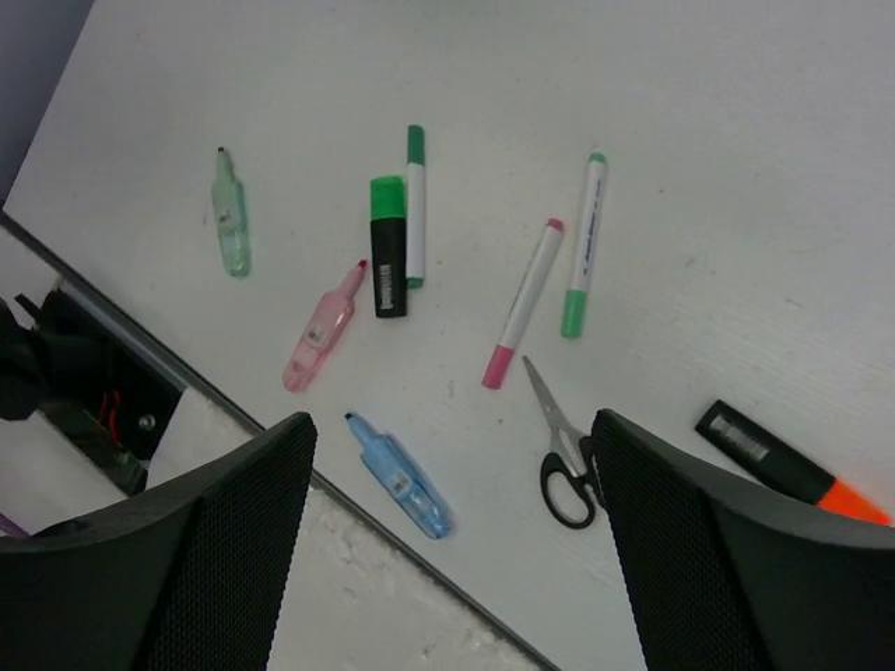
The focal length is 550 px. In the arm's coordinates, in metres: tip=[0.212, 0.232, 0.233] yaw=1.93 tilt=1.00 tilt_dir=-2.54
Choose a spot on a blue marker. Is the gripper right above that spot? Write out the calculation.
Blue marker: pixel (397, 475)
Spot straight below the gripper: (582, 396)
Error right in the picture ~ -0.128 m
Error up in the picture ~ -0.057 m
Picture right, in the arm's axes = (cos(yaw), sin(yaw)) = (cos(1.93), sin(1.93)) = (-0.352, 0.936)
Picture up, in the arm's axes = (-sin(yaw), cos(yaw)) = (-0.936, -0.352)
Move = error right * picture right + error up * picture up = -0.128 * (-0.352, 0.936) + (-0.057) * (-0.936, -0.352) = (0.098, -0.100) m
Target = tip + move = (0.212, 0.232) + (0.098, -0.100) = (0.310, 0.132) m
Length of the move = sqrt(0.098**2 + (-0.100)**2) = 0.140 m
Lined up (within 0.02 m)? 0.140 >= 0.02, so no
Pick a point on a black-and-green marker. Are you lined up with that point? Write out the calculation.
Black-and-green marker: pixel (388, 245)
Spot straight below the gripper: (582, 396)
Error right in the picture ~ -0.135 m
Error up in the picture ~ 0.109 m
Picture right, in the arm's axes = (cos(yaw), sin(yaw)) = (cos(1.93), sin(1.93)) = (-0.352, 0.936)
Picture up, in the arm's axes = (-sin(yaw), cos(yaw)) = (-0.936, -0.352)
Move = error right * picture right + error up * picture up = -0.135 * (-0.352, 0.936) + 0.109 * (-0.936, -0.352) = (-0.055, -0.165) m
Target = tip + move = (0.212, 0.232) + (-0.055, -0.165) = (0.157, 0.067) m
Length of the move = sqrt((-0.055)**2 + (-0.165)**2) = 0.174 m
Lined up (within 0.02 m)? 0.174 >= 0.02, so no
